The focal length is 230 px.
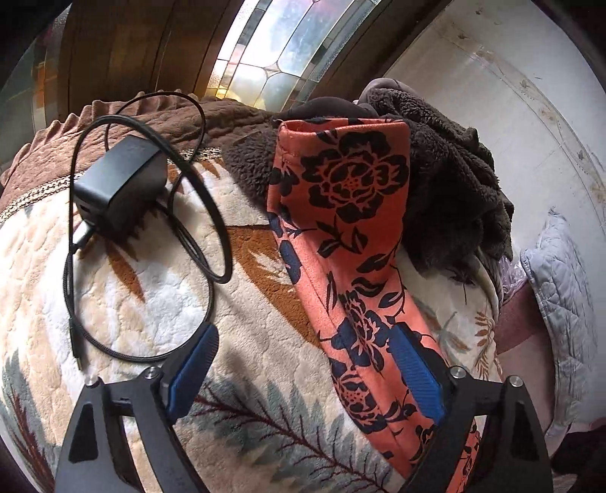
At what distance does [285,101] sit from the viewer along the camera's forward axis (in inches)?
25.46

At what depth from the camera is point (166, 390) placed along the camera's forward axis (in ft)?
0.200

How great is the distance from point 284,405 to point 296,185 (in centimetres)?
14.2

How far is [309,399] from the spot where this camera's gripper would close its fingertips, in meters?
0.061

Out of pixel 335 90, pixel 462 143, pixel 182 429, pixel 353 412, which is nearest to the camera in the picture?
pixel 182 429

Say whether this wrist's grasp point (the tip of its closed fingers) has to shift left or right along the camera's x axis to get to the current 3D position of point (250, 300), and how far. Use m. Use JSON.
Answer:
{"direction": "left", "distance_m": 0.035}

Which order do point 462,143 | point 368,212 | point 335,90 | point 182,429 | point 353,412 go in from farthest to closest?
point 335,90
point 462,143
point 368,212
point 353,412
point 182,429

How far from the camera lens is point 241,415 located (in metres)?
0.113

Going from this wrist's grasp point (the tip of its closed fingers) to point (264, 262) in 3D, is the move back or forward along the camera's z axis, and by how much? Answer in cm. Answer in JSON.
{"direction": "forward", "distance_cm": 4.3}

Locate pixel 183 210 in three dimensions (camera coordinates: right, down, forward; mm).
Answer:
(-89, -38, 156)

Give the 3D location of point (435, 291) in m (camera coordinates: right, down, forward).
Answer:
(0.186, 0.042, 0.284)

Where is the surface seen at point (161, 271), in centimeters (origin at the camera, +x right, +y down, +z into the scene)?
(-8.9, 0.7, 12.8)

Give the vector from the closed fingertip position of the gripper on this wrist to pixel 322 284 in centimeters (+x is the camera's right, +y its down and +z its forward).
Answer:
(1.3, -1.9, 2.1)

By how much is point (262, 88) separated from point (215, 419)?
0.769 metres

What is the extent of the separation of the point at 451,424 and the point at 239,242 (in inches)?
6.64

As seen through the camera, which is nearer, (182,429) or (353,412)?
(182,429)

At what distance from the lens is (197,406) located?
103mm

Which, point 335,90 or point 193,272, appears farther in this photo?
point 335,90

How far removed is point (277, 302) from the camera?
163 mm

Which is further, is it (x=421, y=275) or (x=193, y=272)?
(x=421, y=275)

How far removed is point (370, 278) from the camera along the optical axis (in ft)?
0.651

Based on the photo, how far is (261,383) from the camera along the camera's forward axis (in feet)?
0.425

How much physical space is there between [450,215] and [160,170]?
32.9cm

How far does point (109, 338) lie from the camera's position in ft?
0.303

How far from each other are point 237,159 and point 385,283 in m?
0.175

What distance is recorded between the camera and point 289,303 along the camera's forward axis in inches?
6.62

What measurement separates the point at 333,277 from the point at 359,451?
0.144 m
